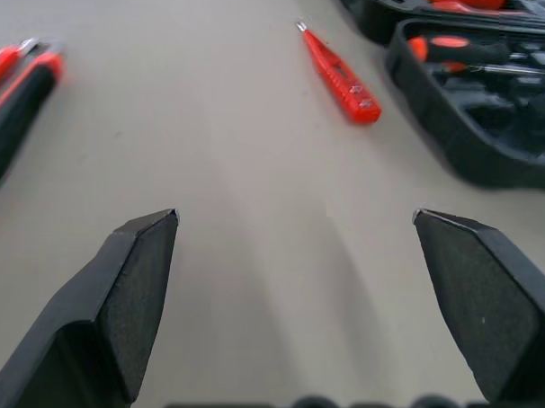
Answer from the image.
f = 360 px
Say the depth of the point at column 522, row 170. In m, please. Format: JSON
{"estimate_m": 0.169}
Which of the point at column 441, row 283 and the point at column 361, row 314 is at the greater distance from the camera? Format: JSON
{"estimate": "point at column 361, row 314"}
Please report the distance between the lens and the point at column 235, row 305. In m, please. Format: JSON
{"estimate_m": 0.121}
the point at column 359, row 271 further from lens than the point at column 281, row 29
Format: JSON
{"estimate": false}
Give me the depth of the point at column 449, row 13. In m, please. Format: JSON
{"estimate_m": 0.246}
